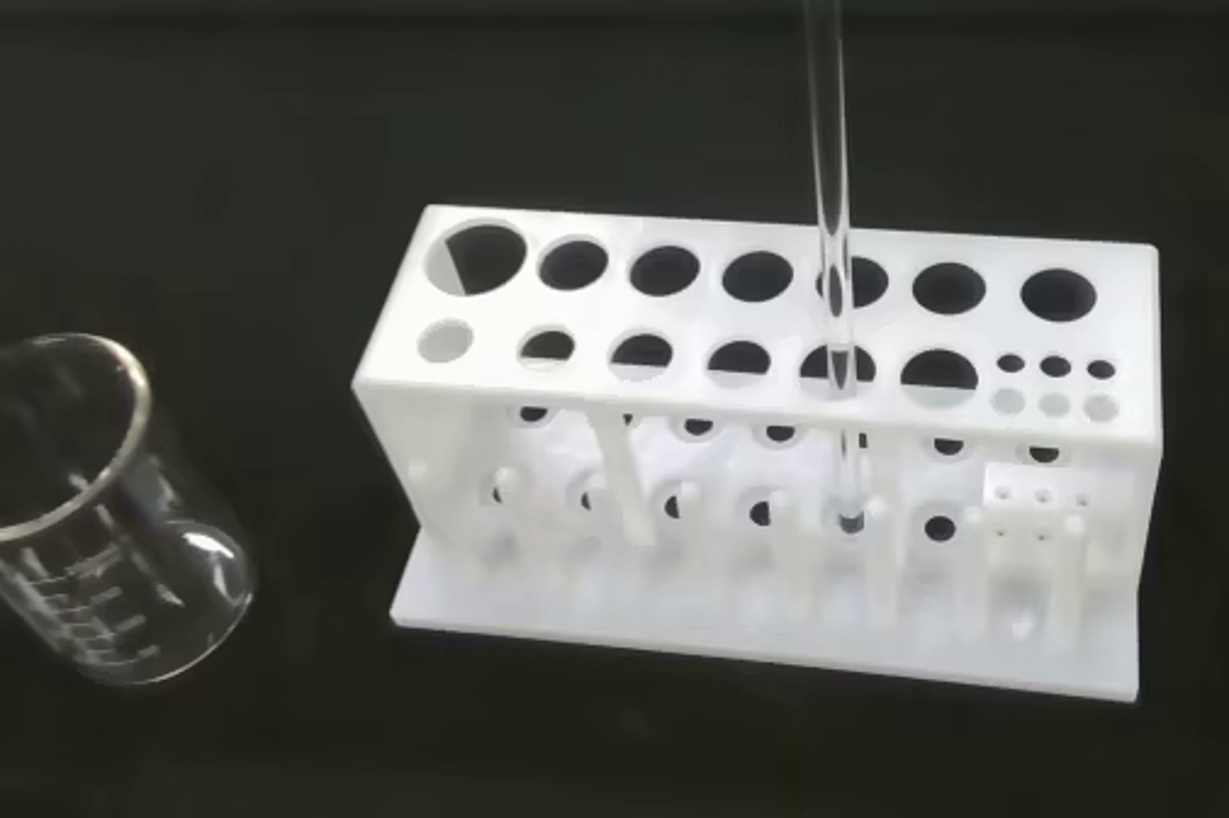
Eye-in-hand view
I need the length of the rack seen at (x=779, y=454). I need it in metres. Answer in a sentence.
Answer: Tip to tip, the rack seen at (x=779, y=454) measures about 0.225 m.
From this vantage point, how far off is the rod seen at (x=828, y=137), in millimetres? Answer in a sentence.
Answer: The estimated depth of the rod seen at (x=828, y=137) from the camera is 365 mm.
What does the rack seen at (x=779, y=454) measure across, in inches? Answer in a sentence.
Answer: The rack seen at (x=779, y=454) measures 5.2 in across.
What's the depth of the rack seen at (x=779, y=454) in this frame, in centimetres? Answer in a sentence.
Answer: The depth of the rack seen at (x=779, y=454) is 49.8 cm.
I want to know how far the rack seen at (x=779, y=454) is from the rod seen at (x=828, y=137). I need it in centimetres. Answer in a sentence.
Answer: The estimated distance from the rod seen at (x=828, y=137) to the rack seen at (x=779, y=454) is 16.5 cm.
